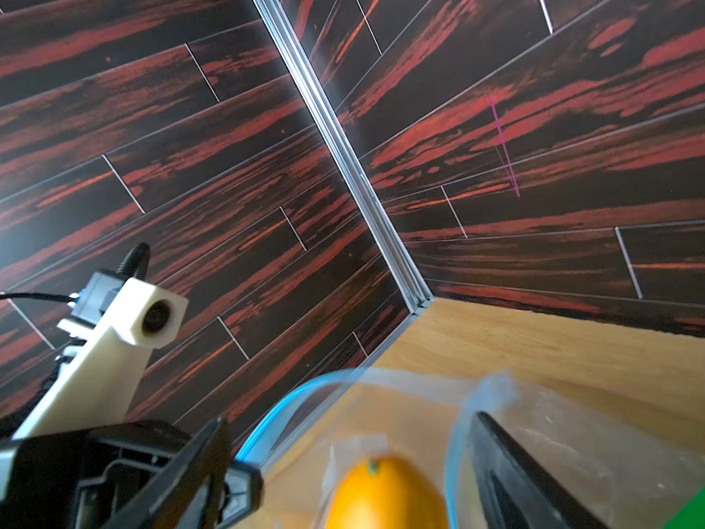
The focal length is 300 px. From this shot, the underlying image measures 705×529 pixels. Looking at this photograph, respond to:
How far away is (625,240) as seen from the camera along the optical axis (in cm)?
37.9

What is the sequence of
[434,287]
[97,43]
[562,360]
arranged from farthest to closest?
[434,287] → [97,43] → [562,360]

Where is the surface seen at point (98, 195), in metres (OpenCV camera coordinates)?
(-0.452, -0.115, 0.506)

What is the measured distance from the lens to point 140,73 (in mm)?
533

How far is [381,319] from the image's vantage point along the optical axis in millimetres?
781

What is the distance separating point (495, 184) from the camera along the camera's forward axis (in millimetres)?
466

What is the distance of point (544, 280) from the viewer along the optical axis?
1.658 feet

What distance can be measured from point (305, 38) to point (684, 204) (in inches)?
25.71

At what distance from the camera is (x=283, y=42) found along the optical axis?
2.117 ft

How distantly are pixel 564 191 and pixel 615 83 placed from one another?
4.95 inches

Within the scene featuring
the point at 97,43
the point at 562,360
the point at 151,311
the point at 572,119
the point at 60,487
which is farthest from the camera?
the point at 97,43

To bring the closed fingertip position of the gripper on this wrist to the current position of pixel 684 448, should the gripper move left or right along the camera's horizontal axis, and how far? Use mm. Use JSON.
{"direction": "right", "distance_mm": 318}

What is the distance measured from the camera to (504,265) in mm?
550

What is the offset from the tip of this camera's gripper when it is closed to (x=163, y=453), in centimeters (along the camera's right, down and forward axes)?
(-8.3, 3.0, 3.6)

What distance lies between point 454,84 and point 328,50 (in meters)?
0.29

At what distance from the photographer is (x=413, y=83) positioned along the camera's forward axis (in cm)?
47.7

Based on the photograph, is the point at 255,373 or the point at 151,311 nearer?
the point at 151,311

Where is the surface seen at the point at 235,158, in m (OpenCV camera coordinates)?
(-0.247, -0.209, 0.613)

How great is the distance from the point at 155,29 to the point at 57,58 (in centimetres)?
16.8

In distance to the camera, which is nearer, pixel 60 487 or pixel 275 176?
pixel 60 487

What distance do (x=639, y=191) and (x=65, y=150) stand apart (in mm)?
828

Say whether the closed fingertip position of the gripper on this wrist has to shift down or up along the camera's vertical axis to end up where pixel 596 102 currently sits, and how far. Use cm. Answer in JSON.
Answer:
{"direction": "up", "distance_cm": 20.9}

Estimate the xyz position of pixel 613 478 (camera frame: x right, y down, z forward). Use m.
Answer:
(0.255, 0.196, 0.301)

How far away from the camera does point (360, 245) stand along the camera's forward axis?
0.75 meters

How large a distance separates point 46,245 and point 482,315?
79.7cm

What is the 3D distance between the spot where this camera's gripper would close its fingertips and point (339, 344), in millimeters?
644
